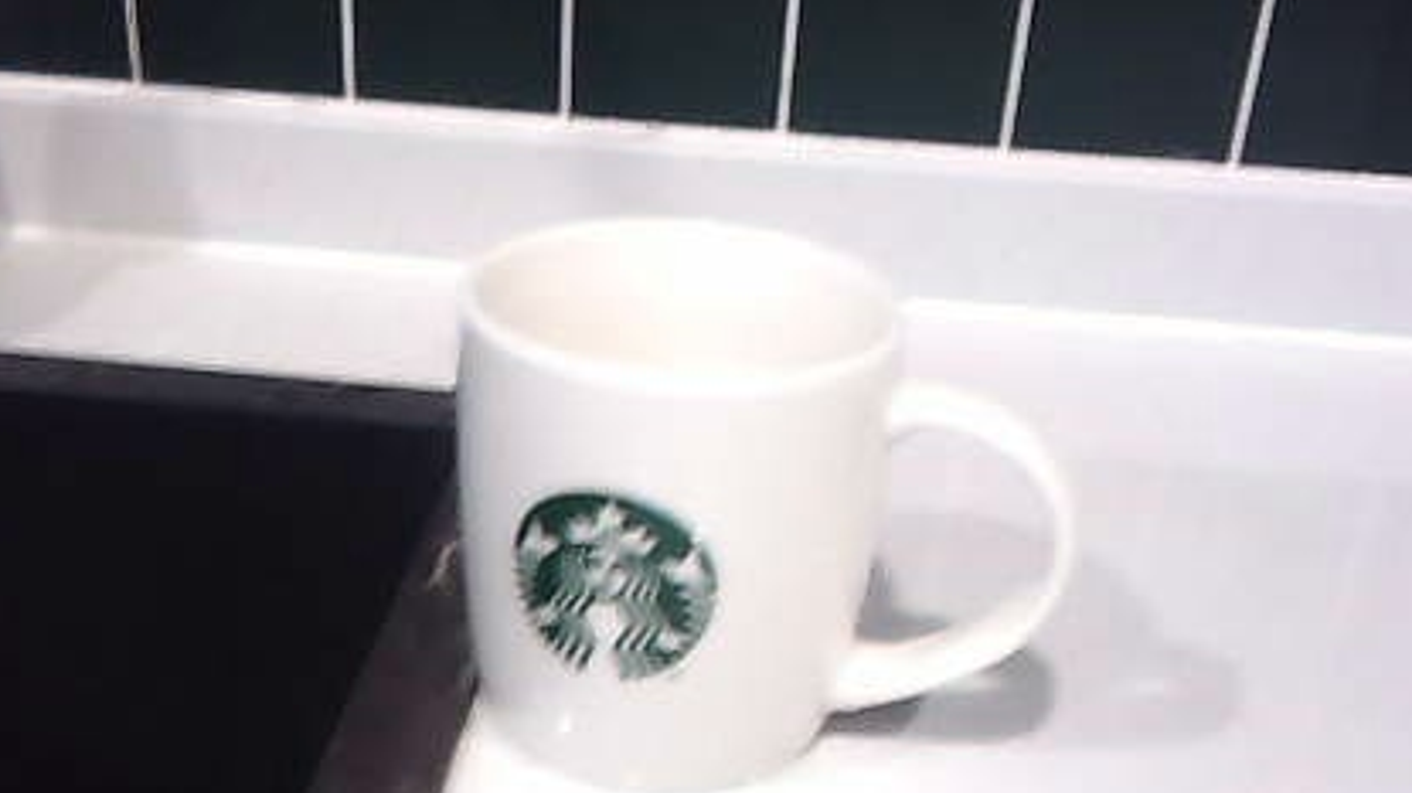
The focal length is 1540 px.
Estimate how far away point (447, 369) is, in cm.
48.2
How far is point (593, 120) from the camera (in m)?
0.546
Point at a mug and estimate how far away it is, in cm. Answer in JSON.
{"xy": [685, 502], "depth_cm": 27.1}
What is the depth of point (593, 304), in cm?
32.4
